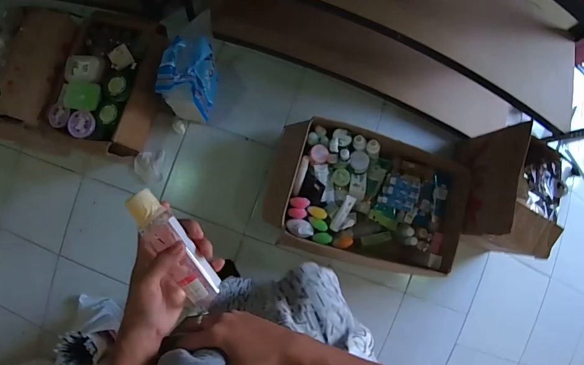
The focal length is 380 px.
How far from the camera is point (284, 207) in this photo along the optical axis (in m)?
1.03

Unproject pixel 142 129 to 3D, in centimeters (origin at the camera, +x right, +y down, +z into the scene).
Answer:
(-44.3, -16.9, 107.7)

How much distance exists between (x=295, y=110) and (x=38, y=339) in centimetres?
125.2

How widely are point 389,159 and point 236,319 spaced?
0.95 meters

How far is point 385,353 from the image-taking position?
117.5cm

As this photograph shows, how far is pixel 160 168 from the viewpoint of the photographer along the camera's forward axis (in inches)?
46.85

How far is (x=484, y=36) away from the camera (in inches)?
36.10

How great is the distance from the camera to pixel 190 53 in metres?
0.89

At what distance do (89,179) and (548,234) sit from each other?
4.870 feet

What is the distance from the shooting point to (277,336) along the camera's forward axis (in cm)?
35.0

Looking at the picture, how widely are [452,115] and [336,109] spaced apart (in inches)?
16.11

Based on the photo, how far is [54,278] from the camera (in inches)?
43.85

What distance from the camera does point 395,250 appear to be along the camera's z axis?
1.17 meters

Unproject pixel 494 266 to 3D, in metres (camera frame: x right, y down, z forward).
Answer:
(0.785, 0.292, 1.284)

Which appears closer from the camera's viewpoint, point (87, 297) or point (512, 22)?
point (512, 22)

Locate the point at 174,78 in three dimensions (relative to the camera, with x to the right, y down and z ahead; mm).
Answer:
(-277, -258, 872)

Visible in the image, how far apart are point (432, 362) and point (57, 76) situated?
5.072 ft

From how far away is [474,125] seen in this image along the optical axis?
51.06 inches

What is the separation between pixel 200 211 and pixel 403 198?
2.103 feet
